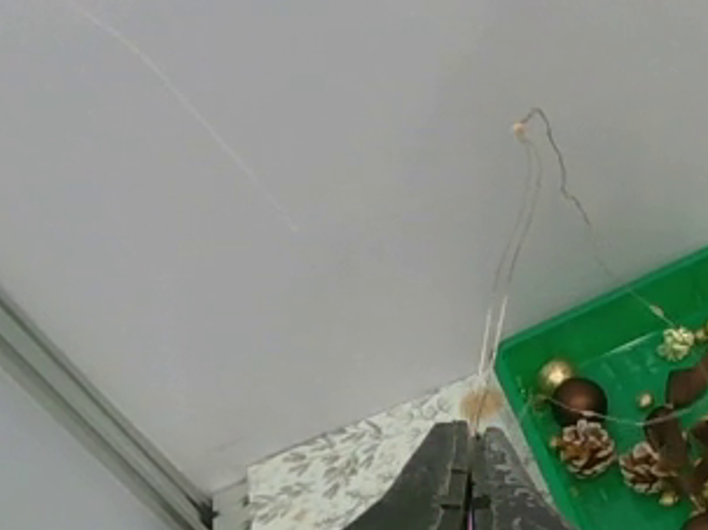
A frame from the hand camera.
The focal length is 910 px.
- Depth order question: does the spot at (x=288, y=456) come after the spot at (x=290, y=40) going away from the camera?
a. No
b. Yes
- b. Yes
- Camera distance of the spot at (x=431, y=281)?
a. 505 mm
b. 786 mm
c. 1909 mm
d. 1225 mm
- b. 786 mm
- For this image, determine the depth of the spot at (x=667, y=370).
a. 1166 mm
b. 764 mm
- b. 764 mm
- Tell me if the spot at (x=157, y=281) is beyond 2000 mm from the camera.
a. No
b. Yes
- a. No
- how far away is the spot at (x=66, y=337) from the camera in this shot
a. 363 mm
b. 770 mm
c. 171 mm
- b. 770 mm
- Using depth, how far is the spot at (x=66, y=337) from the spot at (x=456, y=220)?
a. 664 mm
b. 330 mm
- b. 330 mm
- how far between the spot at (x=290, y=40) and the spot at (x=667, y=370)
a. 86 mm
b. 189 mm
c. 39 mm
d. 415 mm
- d. 415 mm
